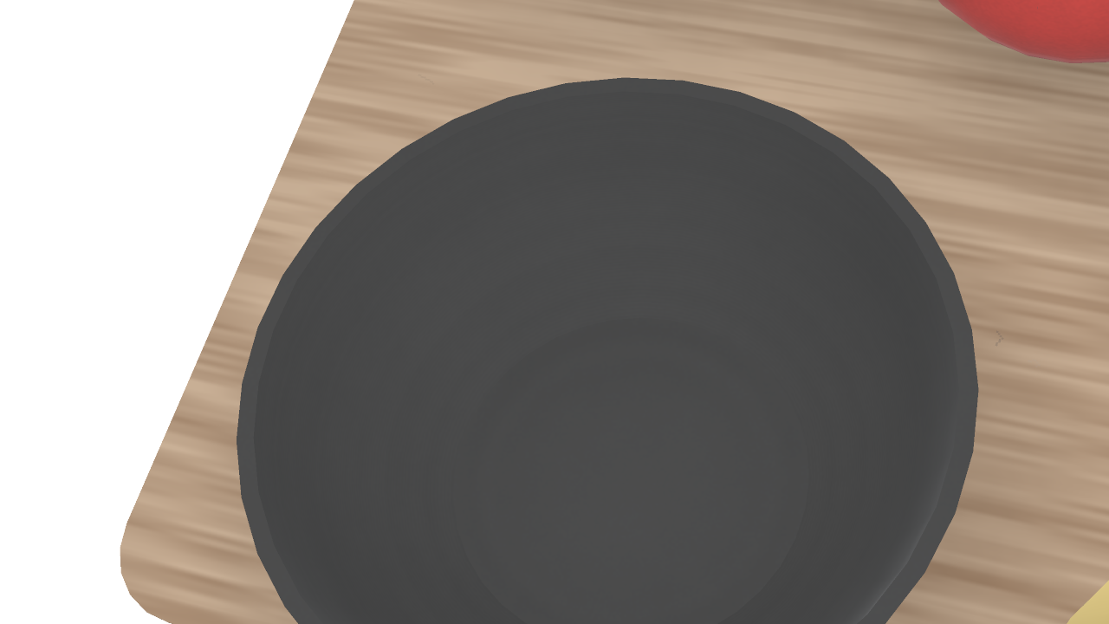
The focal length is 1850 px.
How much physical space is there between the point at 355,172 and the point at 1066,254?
0.144 metres

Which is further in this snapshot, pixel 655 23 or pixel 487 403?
pixel 655 23

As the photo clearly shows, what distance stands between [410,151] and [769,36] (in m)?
0.091

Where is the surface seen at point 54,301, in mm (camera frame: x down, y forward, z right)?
(-8, 1317, -356)

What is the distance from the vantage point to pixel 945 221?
0.355m

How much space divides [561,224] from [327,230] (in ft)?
0.152

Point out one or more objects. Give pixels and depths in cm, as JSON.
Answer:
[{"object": "bowl", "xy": [610, 375], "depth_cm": 34.8}]

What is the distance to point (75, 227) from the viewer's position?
1345 millimetres

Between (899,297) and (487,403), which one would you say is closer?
(899,297)

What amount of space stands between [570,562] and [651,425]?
0.030m

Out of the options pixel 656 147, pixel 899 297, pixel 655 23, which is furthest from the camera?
pixel 655 23

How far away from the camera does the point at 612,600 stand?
32.7 centimetres

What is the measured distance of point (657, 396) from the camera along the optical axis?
34.4 centimetres

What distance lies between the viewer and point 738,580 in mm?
324

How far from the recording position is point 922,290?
1.011ft

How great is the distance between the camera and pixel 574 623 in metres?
0.325

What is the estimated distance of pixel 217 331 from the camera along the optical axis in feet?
1.222

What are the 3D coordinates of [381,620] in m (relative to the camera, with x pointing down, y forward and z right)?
(0.052, 0.312, -0.029)
